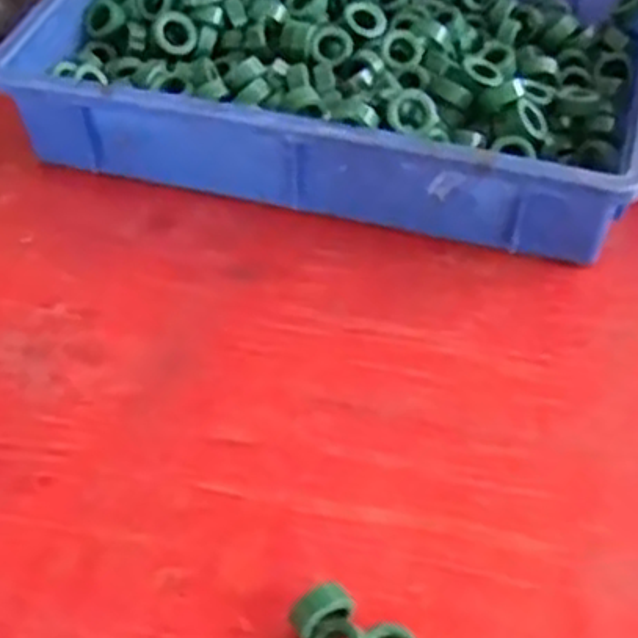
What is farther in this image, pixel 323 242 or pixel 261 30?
pixel 261 30

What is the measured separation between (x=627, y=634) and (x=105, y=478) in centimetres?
28.3

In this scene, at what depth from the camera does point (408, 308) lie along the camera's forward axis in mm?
622

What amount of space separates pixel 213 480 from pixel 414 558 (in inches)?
4.58

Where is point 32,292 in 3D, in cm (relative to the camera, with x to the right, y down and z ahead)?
(-18.3, -1.6, 64.1)

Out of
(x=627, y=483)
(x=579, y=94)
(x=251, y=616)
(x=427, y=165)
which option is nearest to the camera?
(x=251, y=616)

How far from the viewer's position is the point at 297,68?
68.1cm

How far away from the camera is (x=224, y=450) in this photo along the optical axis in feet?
1.784

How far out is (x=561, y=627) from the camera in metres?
0.469

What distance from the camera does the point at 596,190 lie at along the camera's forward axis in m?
0.594

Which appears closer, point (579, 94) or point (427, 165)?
point (427, 165)

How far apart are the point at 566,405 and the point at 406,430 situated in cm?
9.8

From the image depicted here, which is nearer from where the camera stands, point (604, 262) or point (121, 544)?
point (121, 544)

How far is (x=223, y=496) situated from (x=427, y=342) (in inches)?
6.47

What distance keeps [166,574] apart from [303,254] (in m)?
0.241

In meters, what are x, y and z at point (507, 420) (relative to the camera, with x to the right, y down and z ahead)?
(0.109, 0.059, 0.562)

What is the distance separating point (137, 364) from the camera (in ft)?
1.955

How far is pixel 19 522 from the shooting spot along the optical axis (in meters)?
0.516

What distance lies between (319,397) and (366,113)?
0.187m

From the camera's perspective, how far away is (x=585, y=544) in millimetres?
500

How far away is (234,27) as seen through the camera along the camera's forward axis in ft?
2.467

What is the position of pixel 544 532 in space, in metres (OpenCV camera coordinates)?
(0.119, 0.112, 0.506)

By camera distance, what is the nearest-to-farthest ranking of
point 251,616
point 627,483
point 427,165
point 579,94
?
1. point 251,616
2. point 627,483
3. point 427,165
4. point 579,94
